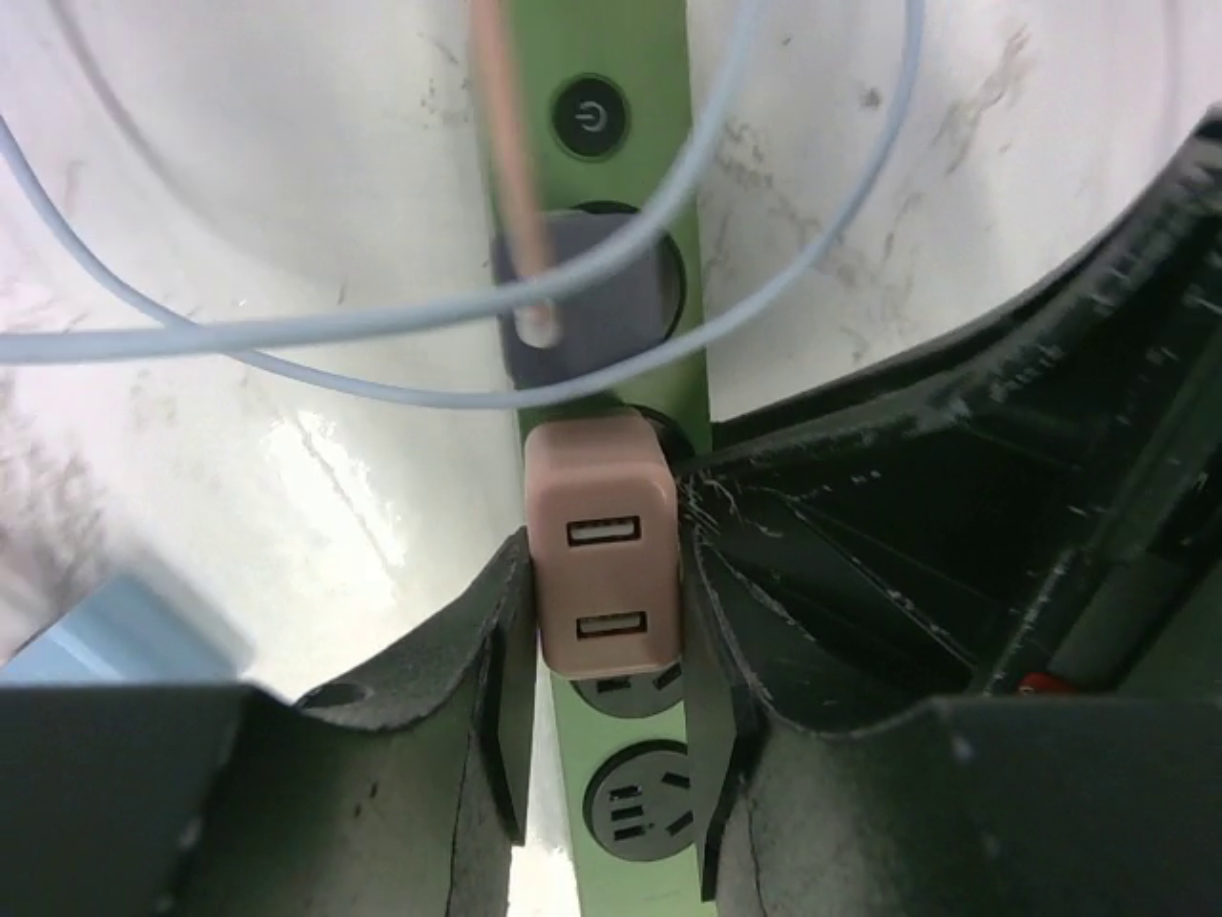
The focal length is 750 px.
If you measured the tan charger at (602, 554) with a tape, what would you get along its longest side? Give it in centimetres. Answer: 5.0 cm
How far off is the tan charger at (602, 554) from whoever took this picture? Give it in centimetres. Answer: 12.9 cm
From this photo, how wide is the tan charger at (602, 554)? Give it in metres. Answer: 0.025 m
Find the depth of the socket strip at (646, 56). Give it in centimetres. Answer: 14.9 cm
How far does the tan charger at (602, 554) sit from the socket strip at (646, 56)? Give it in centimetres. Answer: 10.0 cm
